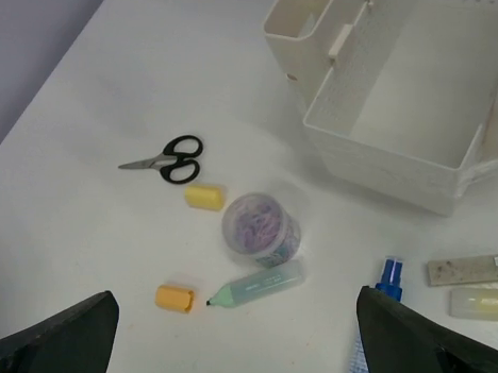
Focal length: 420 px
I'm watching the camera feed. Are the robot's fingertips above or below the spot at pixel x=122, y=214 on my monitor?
below
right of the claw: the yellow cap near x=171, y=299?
no
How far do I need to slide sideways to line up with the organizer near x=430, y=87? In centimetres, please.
right: 17.3 cm
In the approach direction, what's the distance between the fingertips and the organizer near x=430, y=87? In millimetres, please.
around 279 mm
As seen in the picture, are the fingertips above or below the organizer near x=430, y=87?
below
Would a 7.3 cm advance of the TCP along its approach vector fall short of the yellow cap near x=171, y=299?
yes
